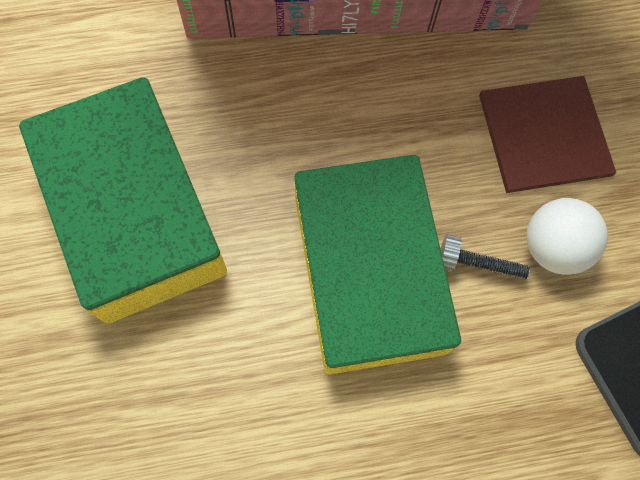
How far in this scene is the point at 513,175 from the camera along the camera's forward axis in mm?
387

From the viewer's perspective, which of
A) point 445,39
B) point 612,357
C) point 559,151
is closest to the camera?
point 612,357

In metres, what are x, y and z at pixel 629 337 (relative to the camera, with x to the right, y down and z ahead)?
(0.159, 0.050, 0.357)

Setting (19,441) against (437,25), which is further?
(437,25)

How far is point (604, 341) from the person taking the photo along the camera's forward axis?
0.356 metres

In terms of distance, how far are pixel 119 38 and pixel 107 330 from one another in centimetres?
17.6

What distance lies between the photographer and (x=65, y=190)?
341mm

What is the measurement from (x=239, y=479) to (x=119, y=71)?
0.786 feet

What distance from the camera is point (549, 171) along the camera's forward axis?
0.388 meters

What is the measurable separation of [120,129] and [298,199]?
97 mm

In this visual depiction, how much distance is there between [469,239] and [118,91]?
20.2 centimetres

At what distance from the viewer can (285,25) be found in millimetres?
406

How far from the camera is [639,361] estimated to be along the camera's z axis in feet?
1.160

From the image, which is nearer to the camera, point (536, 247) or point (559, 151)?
point (536, 247)

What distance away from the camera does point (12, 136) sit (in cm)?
39.3

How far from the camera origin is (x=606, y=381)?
35.0 cm

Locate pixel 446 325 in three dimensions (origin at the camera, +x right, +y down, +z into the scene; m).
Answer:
(0.061, 0.041, 0.334)
